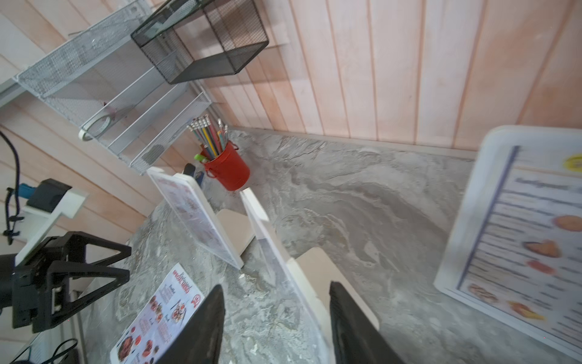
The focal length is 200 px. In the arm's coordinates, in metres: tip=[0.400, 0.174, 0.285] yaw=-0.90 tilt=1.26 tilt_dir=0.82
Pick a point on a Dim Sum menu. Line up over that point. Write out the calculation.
Dim Sum menu: pixel (520, 236)
Where the gripper would land: (363, 357)
Error right in the picture ≈ 0.174 m
Error up in the picture ≈ 0.067 m
Picture right, in the arm's axes = (cos(yaw), sin(yaw)) = (cos(-0.90), sin(-0.90)) = (0.622, -0.783)
Picture up, in the arm's axes = (-sin(yaw), cos(yaw)) = (0.783, 0.622)
Move = error right × picture right + error up × picture up = 0.174 × (0.622, -0.783) + 0.067 × (0.783, 0.622) = (0.161, -0.095) m
New position = tip + move = (0.400, 0.174) + (0.161, -0.095) = (0.561, 0.079) m
Length of the move = √(0.161² + (-0.095)²) = 0.187 m
Lined up before the move (within 0.02 m)? 0.187 ≥ 0.02, so no
